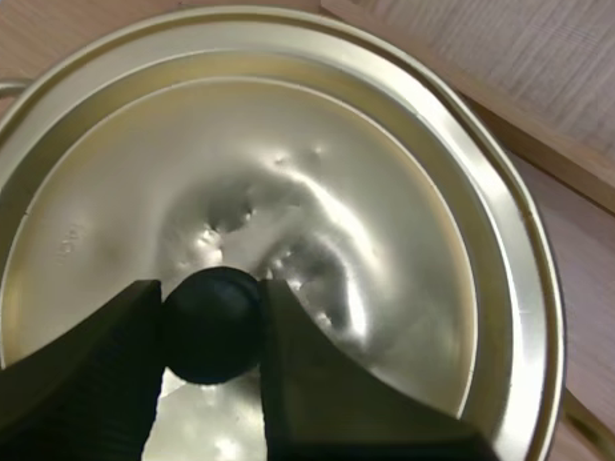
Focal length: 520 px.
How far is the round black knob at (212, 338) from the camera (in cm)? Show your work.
True span ≈ 2.7 cm
Edges: (212, 268), (212, 384)
Span in pixels = 384 − 268 = 116 px
Distance = focal length × true span / span in pixels = 520 × 2.7 / 116 = 12.1 cm
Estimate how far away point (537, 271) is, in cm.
13.6
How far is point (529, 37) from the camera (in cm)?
20.7
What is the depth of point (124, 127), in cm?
14.9
